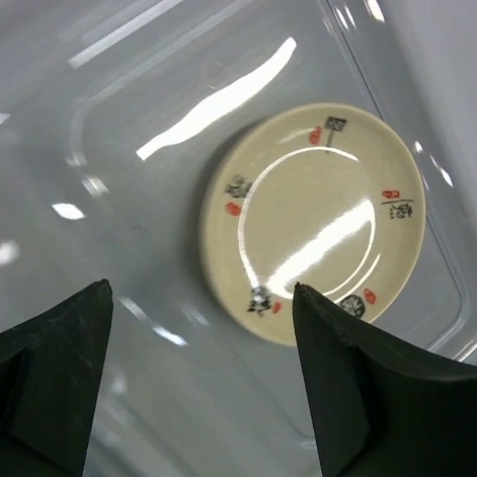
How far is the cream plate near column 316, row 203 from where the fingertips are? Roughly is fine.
13 cm, roughly.

